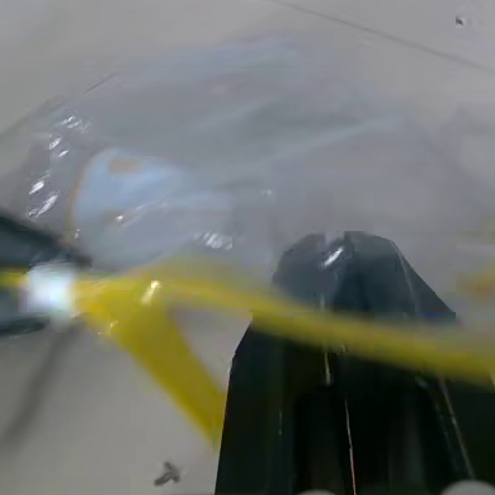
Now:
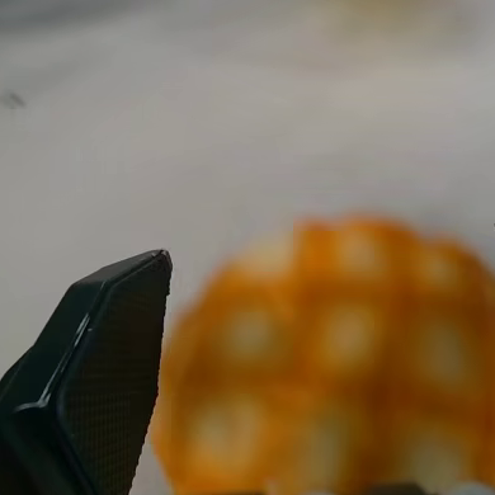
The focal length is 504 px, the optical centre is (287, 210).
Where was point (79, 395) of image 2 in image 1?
on the gripper
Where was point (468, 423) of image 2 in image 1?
out of view
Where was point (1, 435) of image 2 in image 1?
on the gripper
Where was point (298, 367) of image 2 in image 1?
out of view
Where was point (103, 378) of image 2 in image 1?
on the gripper
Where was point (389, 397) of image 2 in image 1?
out of view
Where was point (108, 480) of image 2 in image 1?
on the gripper
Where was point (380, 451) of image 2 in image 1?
out of view
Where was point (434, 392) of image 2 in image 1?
out of view
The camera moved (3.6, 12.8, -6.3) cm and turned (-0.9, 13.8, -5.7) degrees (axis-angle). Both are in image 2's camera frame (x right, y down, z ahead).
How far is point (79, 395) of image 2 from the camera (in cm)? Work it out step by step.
Same point in image 1: it moves with the camera, so can't triangulate
Estimated depth ~ 6.3 cm
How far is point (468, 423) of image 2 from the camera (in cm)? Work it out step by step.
Same point in image 1: out of view, so can't triangulate
Estimated depth ~ 10.7 cm
